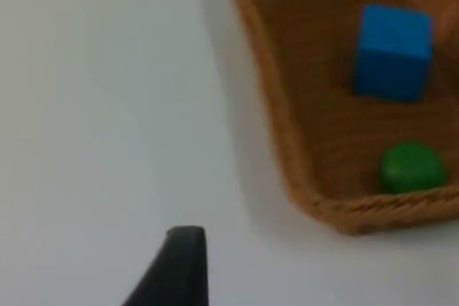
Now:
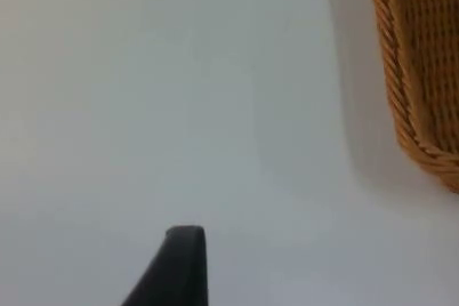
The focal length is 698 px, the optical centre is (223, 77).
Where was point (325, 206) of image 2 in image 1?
[224, 262]
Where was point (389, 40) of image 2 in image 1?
[272, 98]
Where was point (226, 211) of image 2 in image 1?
[128, 278]
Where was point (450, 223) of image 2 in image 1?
[339, 265]
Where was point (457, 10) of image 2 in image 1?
[330, 66]
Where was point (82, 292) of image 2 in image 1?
out of view
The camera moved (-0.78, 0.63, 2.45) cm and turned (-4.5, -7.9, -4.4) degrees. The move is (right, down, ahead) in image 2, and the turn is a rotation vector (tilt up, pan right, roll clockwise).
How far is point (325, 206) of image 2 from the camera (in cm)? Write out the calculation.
Same point in image 1: (224, 262)
Lens distortion: small
Without the rotation = (224, 262) rotated by (4.5, 7.9, 4.4) degrees = (308, 209)
Parallax in x = 308 - 325 = -17 px
Pixels from centre = 308 - 223 = 85 px
Depth = (focal length * move right - pixels from centre * move ahead) / parallax = (698 * (-0.78) - 85 * 2.45) / (-17) = (-544.44 - 208.25) / (-17) = -752.69 / (-17) = 44.3 cm
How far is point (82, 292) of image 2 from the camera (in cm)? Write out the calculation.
Same point in image 1: out of view, so can't triangulate
Depth ~ 41.4 cm
